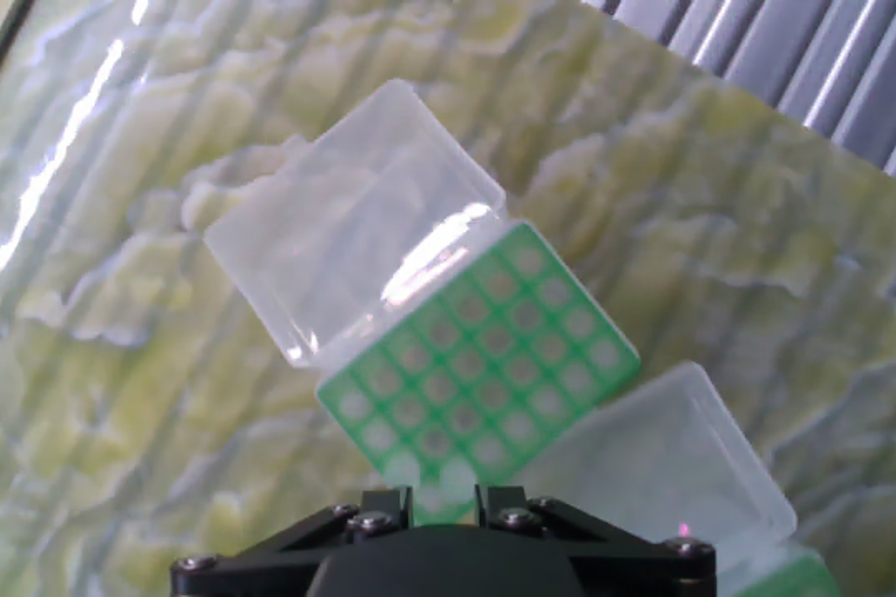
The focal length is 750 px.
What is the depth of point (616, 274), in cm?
46.5
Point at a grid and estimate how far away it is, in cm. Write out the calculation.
Location: (506, 355)
Edge pixels: (374, 465), (584, 292)
Size in the image = √((584 − 374)² + (465 − 292)²) = 272 px
Physical size ≈ 11.9 cm
Depth = focal length × physical size / size in the image = 750 × 11.9 / 272 = 32.8 cm
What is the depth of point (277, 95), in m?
0.460
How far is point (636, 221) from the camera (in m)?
0.465
